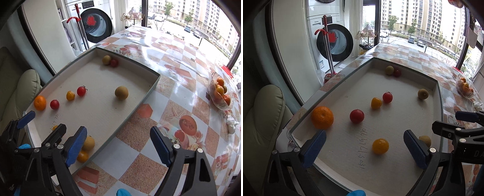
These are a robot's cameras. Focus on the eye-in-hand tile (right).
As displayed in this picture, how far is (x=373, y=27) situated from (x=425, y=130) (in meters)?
1.789

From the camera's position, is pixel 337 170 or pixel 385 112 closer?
pixel 337 170

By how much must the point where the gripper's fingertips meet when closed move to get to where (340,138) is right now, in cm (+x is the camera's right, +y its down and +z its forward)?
(-3.7, 2.1, 0.4)

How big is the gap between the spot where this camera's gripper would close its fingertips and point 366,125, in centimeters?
2.2

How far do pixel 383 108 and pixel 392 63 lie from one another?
0.486ft

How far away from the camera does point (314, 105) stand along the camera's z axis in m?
0.137

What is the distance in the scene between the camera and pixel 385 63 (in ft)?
0.822

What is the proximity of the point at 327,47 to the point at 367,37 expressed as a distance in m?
0.956

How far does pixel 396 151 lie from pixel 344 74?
23.3 centimetres

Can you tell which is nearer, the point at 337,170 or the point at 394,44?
the point at 337,170

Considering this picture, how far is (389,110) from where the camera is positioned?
0.172 m

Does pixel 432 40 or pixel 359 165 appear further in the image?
pixel 432 40

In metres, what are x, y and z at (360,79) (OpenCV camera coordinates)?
(-0.010, -0.061, 0.234)

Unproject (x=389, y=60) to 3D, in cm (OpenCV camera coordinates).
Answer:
(9.9, -16.7, 32.9)

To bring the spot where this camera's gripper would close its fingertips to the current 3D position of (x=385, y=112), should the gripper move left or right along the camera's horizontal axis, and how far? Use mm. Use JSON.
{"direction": "right", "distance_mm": 38}

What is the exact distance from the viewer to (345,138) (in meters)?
0.136

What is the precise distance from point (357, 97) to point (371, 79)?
0.244 ft

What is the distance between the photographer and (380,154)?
0.368ft

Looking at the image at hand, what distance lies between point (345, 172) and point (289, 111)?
465 millimetres

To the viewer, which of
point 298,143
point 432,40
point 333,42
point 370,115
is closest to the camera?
point 298,143

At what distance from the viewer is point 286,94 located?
550 millimetres

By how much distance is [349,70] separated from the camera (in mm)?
273

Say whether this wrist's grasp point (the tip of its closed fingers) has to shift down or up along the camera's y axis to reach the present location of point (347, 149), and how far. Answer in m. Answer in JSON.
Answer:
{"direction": "down", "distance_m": 0.034}

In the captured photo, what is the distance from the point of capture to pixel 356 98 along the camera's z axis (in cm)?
19.0

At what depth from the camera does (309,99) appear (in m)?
0.194

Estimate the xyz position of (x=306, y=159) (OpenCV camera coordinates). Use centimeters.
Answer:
(-4.8, 4.6, 5.6)

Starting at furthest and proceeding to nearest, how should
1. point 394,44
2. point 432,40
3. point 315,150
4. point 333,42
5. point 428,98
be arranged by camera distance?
point 432,40 → point 333,42 → point 394,44 → point 428,98 → point 315,150
